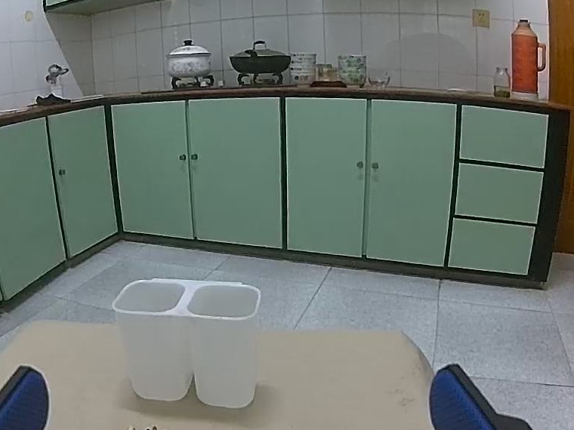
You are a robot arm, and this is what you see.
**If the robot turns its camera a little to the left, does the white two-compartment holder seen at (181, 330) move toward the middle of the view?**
yes

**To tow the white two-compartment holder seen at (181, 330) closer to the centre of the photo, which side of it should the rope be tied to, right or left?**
right

